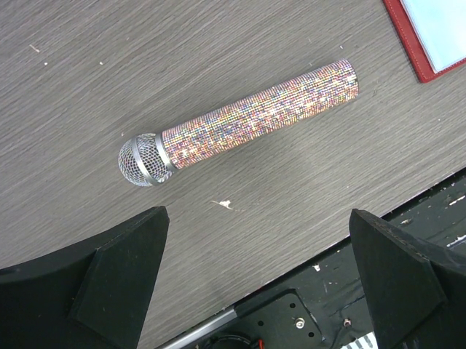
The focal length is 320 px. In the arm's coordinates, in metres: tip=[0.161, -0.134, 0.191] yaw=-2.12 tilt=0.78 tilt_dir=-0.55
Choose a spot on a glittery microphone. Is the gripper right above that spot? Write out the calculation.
Glittery microphone: pixel (155, 154)
Spot straight below the gripper: (259, 177)
Gap right in the image ≈ -0.092 m
Gap up in the image ≈ 0.024 m
Image right, in the arm's axes = (cos(yaw), sin(yaw)) = (cos(-2.12), sin(-2.12)) = (-0.522, -0.853)
Image up, in the arm's axes = (-sin(yaw), cos(yaw)) = (0.853, -0.522)
Move = gap right × image right + gap up × image up = -0.092 × (-0.522, -0.853) + 0.024 × (0.853, -0.522) = (0.068, 0.066) m
Target = tip + move = (0.161, -0.134) + (0.068, 0.066) = (0.229, -0.068) m
Length of the move = √(0.068² + 0.066²) = 0.095 m
Lined up (within 0.02 m)? 0.095 ≥ 0.02, so no
